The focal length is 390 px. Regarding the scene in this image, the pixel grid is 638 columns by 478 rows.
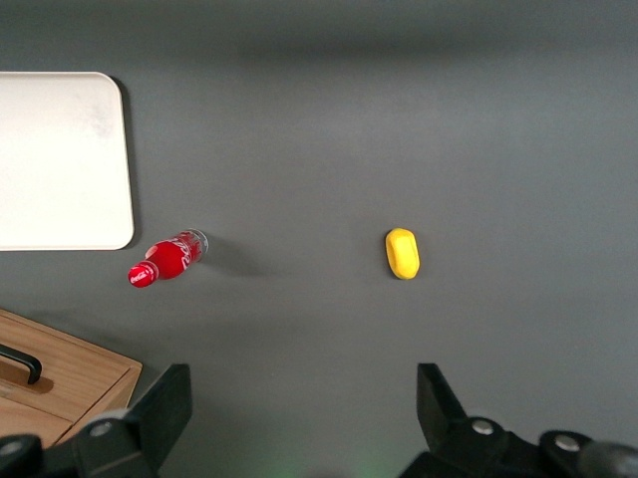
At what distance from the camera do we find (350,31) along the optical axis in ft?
1.853

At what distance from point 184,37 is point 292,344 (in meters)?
0.508

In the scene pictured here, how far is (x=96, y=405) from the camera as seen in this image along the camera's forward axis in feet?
1.730

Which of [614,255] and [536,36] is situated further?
[614,255]

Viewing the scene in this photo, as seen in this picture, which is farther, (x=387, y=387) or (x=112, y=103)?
(x=387, y=387)

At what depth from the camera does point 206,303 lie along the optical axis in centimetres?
63.7

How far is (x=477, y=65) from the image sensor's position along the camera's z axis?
1.899 ft

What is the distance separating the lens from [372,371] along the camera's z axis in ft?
2.190

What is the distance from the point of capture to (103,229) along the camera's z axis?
0.608m

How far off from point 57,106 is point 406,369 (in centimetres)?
70.1

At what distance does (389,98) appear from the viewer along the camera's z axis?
22.99 inches

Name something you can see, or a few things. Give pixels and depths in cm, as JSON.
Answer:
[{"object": "tray", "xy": [61, 160], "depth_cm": 58.8}, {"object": "coke bottle", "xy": [167, 259], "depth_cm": 48.3}]

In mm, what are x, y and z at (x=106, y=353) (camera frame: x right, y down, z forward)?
(-364, 190, 637)

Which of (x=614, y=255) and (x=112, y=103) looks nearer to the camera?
(x=112, y=103)

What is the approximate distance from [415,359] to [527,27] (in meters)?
0.557

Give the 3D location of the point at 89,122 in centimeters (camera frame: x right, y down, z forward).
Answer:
(-35.6, -17.7, 57.8)

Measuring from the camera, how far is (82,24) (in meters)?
0.554

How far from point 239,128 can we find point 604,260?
63.9 cm
